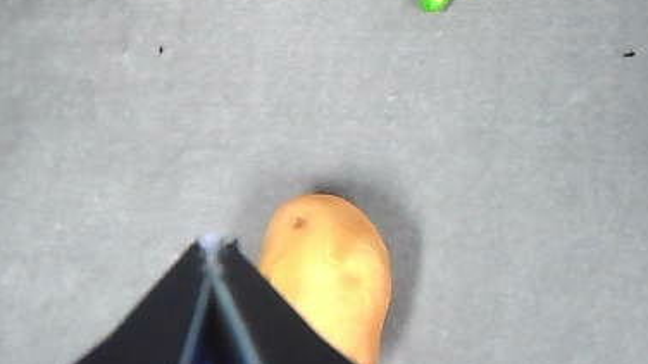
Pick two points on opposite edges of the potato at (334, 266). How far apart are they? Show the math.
Physical size ≈ 7.1 cm
Opposite edges: (277, 209), (386, 318)
Size in the image = √((386 - 277)² + (318 - 209)²) = 154 px
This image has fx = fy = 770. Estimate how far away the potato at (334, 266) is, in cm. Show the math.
Distance from the camera = focal length · physical size / size in the image = 770 · 7.1 / 154 = 35.5 cm
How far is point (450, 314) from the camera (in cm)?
37.8
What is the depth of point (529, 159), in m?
0.383
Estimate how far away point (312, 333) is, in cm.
9.7
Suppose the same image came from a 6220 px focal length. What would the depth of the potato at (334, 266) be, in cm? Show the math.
Distance from the camera = focal length · physical size / size in the image = 6220 · 7.1 / 154 = 286.8 cm
